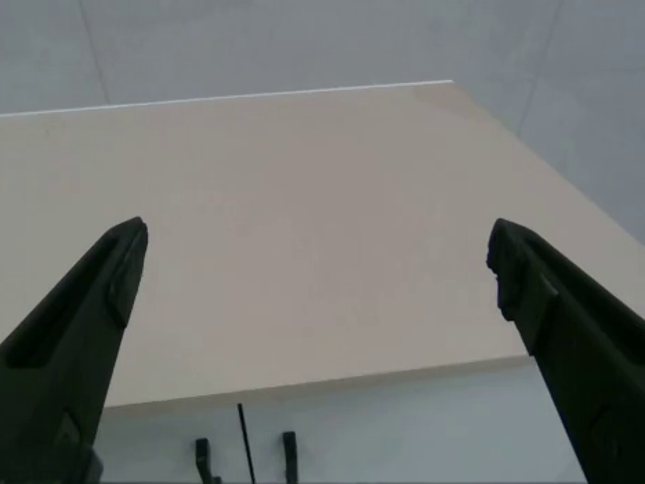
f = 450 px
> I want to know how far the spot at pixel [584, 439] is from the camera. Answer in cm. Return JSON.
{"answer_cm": 8.6}
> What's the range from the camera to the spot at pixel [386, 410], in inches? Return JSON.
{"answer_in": 14.6}
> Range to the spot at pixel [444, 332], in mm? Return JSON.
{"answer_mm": 392}
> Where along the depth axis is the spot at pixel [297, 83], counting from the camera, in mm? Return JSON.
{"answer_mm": 770}
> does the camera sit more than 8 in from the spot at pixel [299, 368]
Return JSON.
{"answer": true}
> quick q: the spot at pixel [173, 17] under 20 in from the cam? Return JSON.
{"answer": false}
